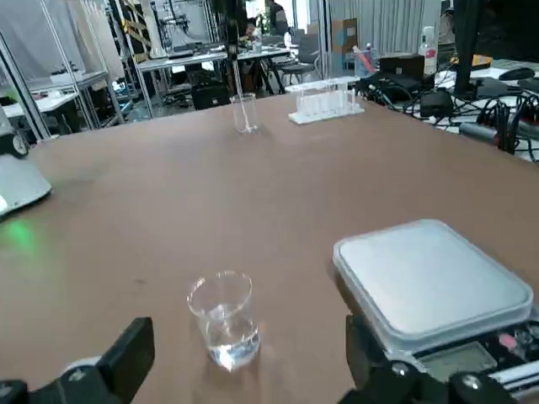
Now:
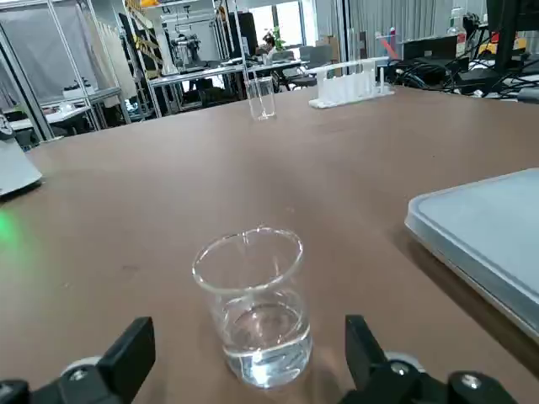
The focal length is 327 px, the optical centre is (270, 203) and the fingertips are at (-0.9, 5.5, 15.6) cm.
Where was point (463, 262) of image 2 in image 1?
[358, 296]
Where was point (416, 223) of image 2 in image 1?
[337, 262]
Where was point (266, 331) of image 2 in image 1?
[232, 333]
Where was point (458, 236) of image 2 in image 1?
[359, 279]
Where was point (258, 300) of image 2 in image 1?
[228, 314]
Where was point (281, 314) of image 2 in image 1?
[242, 323]
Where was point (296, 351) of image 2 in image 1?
[250, 344]
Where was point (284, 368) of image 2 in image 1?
[243, 355]
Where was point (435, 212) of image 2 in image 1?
[350, 256]
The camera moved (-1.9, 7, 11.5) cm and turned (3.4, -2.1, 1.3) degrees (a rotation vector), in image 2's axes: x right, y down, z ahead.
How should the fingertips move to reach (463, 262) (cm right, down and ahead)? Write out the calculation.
In image 1: (358, 296)
Lens distortion: small
Corrected for the turn = (358, 296) rotated by (-3.4, 2.1, -1.3) degrees = (375, 316)
Parallax in x = 375 - 463 = -88 px
Pixels from centre = 375 - 270 = 105 px
Depth = (focal length * move right - pixels from centre * move ahead) / parallax = (327 * (-1.9) - 105 * 11.5) / (-88) = (-621.3 - 1207.5) / (-88) = -1828.8 / (-88) = 20.8 cm
Right of the camera = (x - centre x) * depth / focal length = (463 - 270) * 20.8 / 327 = 12.3 cm
Down from the camera = (y - centre y) * depth / focal length = (262 - 203) * 20.8 / 327 = 3.8 cm
From the fingertips = (right, down, depth) - fingertips = (12.3, 3.8, 20.8) - (-0.9, 5.5, 15.6) = (13.2, -1.7, 5.2) cm
Is that point where the fingertips would close? no
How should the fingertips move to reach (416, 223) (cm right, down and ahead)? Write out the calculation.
In image 1: (337, 262)
Lens distortion: small
Corrected for the turn = (337, 262) rotated by (-3.4, 2.1, -1.3) degrees = (352, 281)
Parallax in x = 352 - 416 = -64 px
Pixels from centre = 352 - 270 = 82 px
Depth = (focal length * move right - pixels from centre * move ahead) / parallax = (327 * (-1.9) - 82 * 11.5) / (-64) = (-621.3 - 943) / (-64) = -1564.3 / (-64) = 24.4 cm
Right of the camera = (x - centre x) * depth / focal length = (416 - 270) * 24.4 / 327 = 10.9 cm
Down from the camera = (y - centre y) * depth / focal length = (223 - 203) * 24.4 / 327 = 1.5 cm
From the fingertips = (right, down, depth) - fingertips = (10.9, 1.5, 24.4) - (-0.9, 5.5, 15.6) = (11.8, -4.0, 8.8) cm
Is that point where the fingertips would close? no
